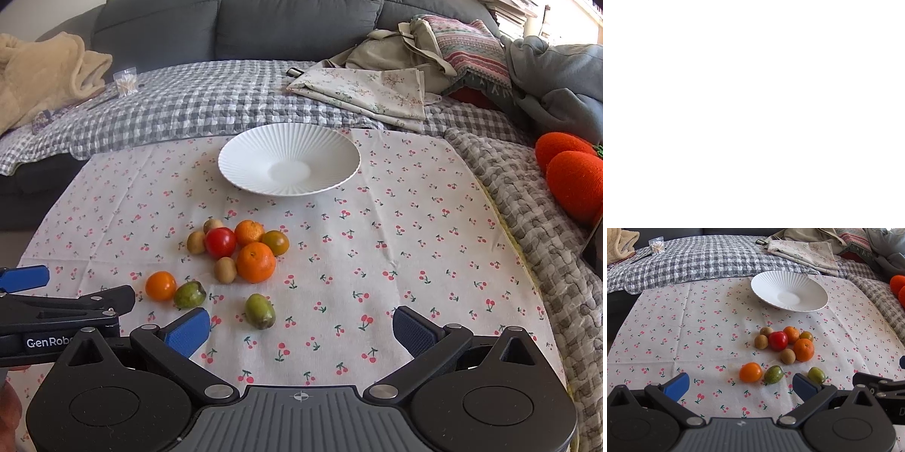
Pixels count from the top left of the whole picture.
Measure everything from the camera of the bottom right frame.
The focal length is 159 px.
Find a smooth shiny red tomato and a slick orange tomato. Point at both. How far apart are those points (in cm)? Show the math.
Smooth shiny red tomato: at (778, 341), depth ≈ 29.2 cm
Slick orange tomato: at (750, 372), depth ≈ 25.2 cm
Offset in the image plane ≈ 7.3 cm
Depth offset = 29.2 - 25.2 = 4.0 cm
Total distance = √(offset in the image plane² + depth offset²) = √(7.3² + 4.0²) = 8.3 cm
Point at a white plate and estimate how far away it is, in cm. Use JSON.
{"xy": [764, 285], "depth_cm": 43.5}
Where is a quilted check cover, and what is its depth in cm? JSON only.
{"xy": [705, 257], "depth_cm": 50.5}
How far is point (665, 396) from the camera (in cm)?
7.7
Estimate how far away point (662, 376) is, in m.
0.264
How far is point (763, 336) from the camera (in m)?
0.304
